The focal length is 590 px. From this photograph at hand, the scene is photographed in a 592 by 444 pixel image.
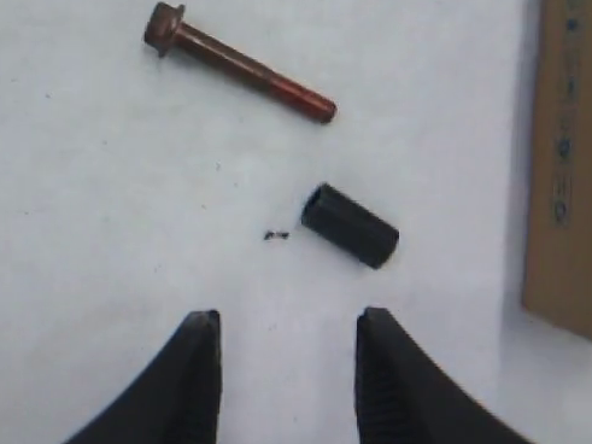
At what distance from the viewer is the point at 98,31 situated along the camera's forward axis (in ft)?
0.669

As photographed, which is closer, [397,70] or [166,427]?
[166,427]

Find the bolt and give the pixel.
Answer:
[239, 64]

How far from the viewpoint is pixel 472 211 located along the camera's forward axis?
23.5 cm

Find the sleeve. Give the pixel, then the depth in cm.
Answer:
(349,226), 21.8 cm

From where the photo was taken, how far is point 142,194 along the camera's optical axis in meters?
0.214

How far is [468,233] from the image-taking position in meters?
0.236

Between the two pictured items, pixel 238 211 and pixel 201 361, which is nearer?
pixel 201 361

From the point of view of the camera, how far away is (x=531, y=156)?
23.5 centimetres

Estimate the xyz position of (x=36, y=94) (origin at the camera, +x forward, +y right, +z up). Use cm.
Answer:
(20.4, -9.1, 4.5)

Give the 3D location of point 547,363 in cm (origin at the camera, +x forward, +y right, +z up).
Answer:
(25.0, 10.2, -5.7)

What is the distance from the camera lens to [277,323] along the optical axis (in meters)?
0.229

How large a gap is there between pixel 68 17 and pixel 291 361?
0.492ft

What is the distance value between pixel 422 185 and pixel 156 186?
0.333ft

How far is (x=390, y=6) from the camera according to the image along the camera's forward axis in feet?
0.716

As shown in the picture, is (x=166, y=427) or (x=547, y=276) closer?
(x=166, y=427)

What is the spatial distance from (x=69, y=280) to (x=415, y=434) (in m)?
0.167

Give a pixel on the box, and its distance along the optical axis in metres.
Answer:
(578, 146), 0.207 metres

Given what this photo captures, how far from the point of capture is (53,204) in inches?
8.26

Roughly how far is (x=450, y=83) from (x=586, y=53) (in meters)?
0.047
